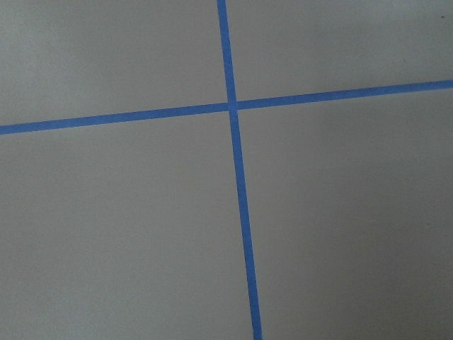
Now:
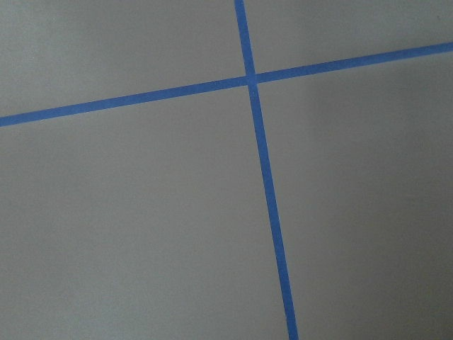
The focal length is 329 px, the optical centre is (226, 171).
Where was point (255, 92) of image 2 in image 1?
[235, 117]
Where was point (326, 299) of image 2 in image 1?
[292, 315]
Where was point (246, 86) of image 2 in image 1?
[227, 112]
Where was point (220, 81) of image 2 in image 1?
[203, 105]
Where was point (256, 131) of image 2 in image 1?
[234, 153]
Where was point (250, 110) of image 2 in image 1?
[230, 133]
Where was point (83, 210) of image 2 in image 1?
[67, 219]
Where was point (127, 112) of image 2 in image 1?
[115, 129]
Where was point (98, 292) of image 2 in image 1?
[75, 298]
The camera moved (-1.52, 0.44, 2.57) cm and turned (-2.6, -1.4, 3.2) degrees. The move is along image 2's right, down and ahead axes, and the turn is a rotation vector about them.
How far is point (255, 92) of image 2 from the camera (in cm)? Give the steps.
Same point in image 1: (235, 117)
Lens distortion: small
Without the rotation = (235, 117) rotated by (2.6, 1.4, -3.2) degrees = (240, 101)
Shift in x = 240 - 255 = -15 px
Pixels from centre = 240 - 226 = 14 px
Depth = (focal length * move right - pixels from centre * move ahead) / shift = (329 * (-1.52) - 14 * 2.57) / (-15) = (-500.08 - 35.98) / (-15) = -536.06 / (-15) = 35.7 cm
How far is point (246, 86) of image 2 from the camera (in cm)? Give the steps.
Same point in image 1: (227, 112)
Lens distortion: small
Without the rotation = (227, 112) rotated by (2.6, 1.4, -3.2) degrees = (231, 96)
Shift in x = 231 - 246 = -15 px
Pixels from centre = 231 - 226 = 5 px
Depth = (focal length * move right - pixels from centre * move ahead) / shift = (329 * (-1.52) - 5 * 2.57) / (-15) = (-500.08 - 12.85) / (-15) = -512.93 / (-15) = 34.2 cm
